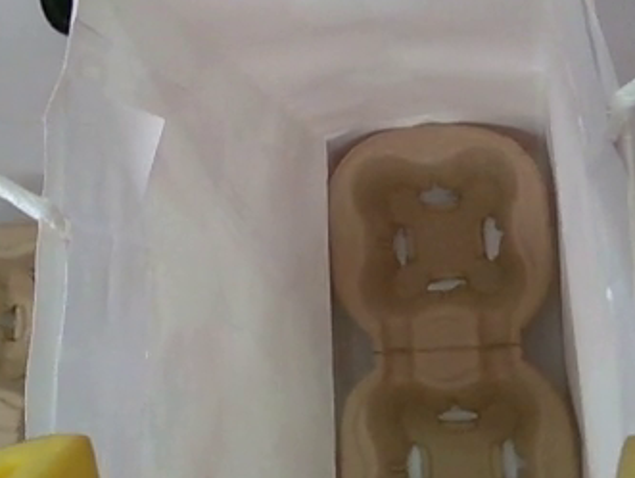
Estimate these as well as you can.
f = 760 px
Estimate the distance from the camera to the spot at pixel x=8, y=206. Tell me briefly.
It's 48.0 cm away.

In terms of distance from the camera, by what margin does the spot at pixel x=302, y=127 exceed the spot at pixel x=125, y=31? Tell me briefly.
Roughly 14.2 cm.

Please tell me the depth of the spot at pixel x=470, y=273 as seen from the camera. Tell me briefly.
Close to 39.8 cm.

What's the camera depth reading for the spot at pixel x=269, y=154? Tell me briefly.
It's roughly 31.1 cm from the lens.

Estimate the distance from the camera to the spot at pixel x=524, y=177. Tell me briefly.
Roughly 35.8 cm.

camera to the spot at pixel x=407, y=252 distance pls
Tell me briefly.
Estimated at 40.7 cm.

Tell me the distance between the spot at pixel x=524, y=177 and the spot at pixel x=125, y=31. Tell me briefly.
Roughly 21.8 cm.

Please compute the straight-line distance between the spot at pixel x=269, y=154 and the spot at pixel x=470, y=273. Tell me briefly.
About 14.4 cm apart.

